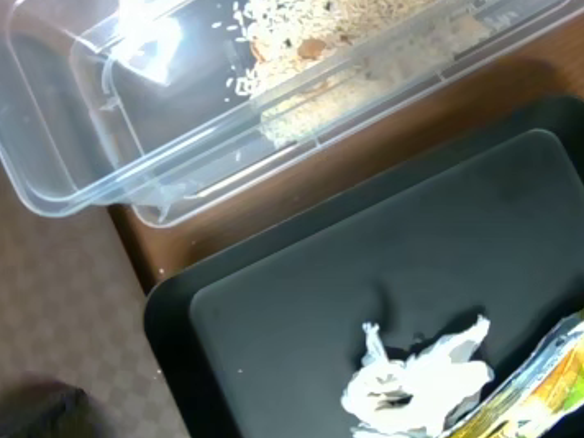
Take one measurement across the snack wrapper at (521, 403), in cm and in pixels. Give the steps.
Real size: about 3.4 cm
Edges: (503, 382), (546, 431)
Size in pixels = sqrt((546 - 503)^2 + (431 - 382)^2) = 65 px
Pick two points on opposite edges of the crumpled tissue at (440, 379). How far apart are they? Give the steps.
Real size: about 8.3 cm
Edges: (347, 387), (492, 375)
Size in pixels = sqrt((492 - 347)^2 + (387 - 375)^2) = 145 px
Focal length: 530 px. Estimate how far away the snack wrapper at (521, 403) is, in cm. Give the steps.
Depth = focal length * real size / size in pixels = 530 * 3.4 / 65 = 27.7 cm
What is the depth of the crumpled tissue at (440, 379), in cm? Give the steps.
Depth = focal length * real size / size in pixels = 530 * 8.3 / 145 = 30.3 cm
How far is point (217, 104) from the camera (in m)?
0.33
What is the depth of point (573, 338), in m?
0.29
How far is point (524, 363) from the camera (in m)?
0.30
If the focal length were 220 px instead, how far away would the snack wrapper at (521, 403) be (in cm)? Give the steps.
Depth = focal length * real size / size in pixels = 220 * 3.4 / 65 = 11.5 cm
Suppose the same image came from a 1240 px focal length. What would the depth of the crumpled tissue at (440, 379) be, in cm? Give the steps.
Depth = focal length * real size / size in pixels = 1240 * 8.3 / 145 = 71.0 cm
